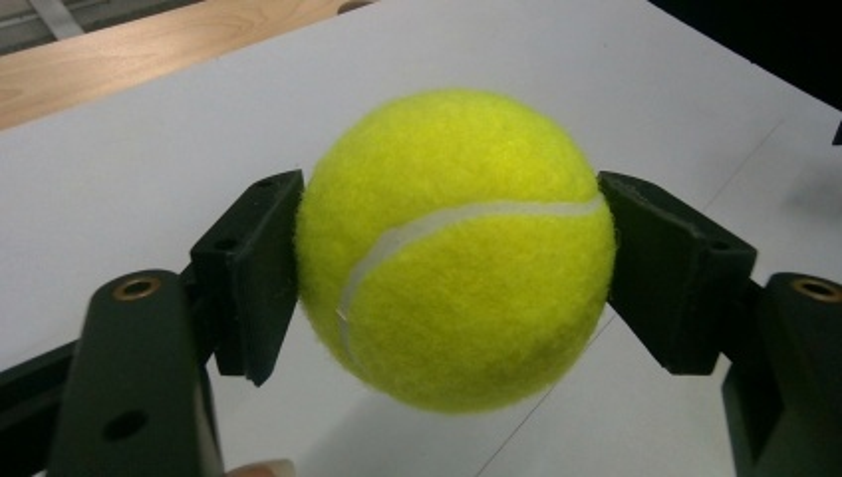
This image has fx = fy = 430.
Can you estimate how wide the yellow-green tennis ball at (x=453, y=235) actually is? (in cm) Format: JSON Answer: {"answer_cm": 6.7}
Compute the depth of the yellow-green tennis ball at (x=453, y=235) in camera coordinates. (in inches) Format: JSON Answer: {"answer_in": 3.0}
